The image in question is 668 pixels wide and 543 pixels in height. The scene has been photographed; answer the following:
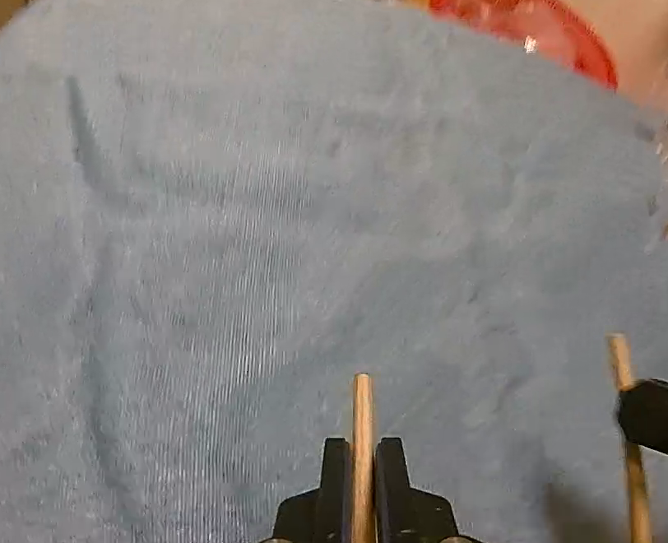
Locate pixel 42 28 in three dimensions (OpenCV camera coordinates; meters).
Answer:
(-0.198, -0.170, 0.273)

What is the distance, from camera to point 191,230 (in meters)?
0.20

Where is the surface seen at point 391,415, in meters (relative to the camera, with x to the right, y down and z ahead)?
(0.021, 0.052, 0.176)

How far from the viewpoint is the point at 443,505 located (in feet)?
0.29

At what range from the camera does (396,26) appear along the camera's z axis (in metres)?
0.39

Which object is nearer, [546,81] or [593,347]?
[593,347]

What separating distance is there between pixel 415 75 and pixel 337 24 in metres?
0.08

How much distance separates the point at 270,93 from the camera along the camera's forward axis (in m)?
0.28

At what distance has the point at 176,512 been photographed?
0.443 feet

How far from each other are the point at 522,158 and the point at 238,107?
0.18 metres

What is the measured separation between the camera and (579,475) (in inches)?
7.08

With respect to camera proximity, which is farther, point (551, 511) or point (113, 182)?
point (113, 182)

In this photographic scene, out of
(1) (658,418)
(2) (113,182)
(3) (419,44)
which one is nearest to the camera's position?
(1) (658,418)

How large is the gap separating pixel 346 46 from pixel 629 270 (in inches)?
9.72

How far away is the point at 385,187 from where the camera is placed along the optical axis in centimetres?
25.3

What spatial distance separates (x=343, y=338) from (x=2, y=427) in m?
0.13

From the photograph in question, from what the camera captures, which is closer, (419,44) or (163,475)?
(163,475)

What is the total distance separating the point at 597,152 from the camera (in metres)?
0.36

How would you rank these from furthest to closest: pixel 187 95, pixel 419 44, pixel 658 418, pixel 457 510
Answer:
pixel 419 44 → pixel 187 95 → pixel 457 510 → pixel 658 418

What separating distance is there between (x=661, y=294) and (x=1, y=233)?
362mm

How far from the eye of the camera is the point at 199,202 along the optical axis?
21.3 centimetres

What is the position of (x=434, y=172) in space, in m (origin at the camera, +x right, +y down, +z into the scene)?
(0.055, -0.056, 0.273)

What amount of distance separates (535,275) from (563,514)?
0.12 m
